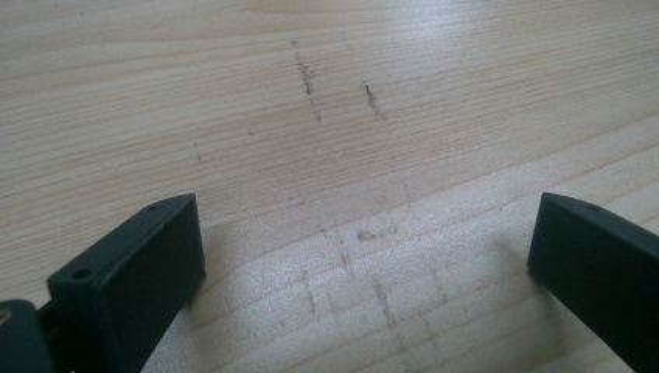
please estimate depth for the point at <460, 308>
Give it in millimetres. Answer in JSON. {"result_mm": 91}
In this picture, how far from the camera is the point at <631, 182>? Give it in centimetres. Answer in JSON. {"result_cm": 10.8}
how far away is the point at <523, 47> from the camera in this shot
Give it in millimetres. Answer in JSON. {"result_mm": 135}
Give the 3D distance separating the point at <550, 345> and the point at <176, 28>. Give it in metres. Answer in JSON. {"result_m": 0.172}
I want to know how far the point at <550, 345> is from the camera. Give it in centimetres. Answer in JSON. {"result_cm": 8.7}
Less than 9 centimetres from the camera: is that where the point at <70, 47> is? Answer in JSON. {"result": false}
